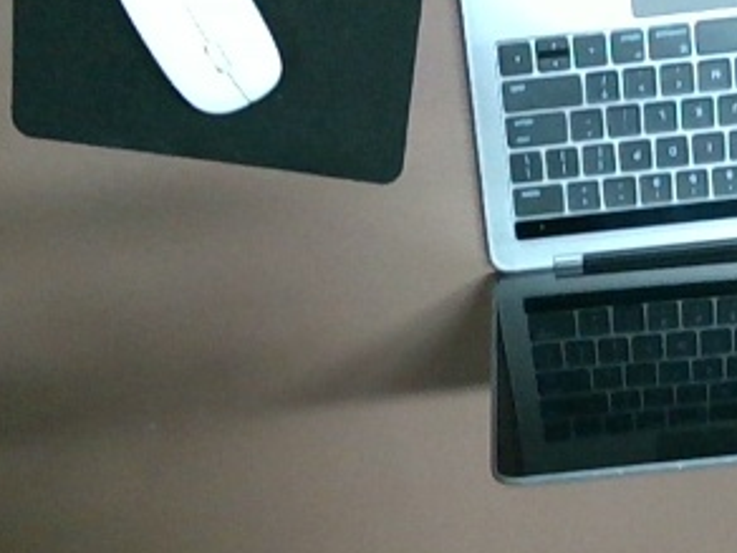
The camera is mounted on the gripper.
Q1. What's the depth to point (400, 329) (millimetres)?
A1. about 538 mm

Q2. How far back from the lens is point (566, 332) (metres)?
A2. about 0.444 m

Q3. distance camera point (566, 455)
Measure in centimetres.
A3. about 34.2 cm

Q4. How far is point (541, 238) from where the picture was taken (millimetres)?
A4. about 511 mm

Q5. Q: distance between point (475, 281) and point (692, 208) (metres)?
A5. about 0.121 m

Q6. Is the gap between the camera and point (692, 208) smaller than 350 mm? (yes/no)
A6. no

